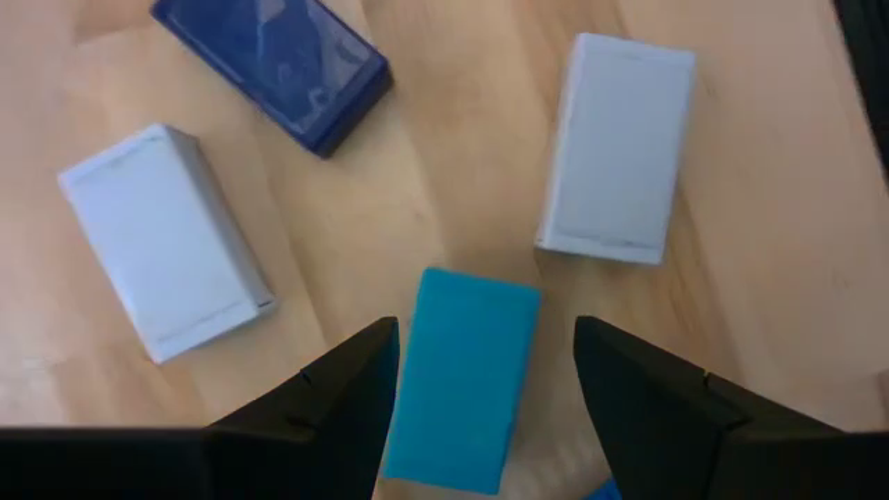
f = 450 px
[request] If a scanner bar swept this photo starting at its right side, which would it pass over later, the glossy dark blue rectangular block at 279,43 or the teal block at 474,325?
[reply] the glossy dark blue rectangular block
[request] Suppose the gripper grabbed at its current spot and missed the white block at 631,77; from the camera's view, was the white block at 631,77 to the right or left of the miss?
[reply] right
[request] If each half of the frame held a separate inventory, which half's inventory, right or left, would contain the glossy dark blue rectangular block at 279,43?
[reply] left
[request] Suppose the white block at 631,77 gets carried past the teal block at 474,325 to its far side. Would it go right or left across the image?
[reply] left
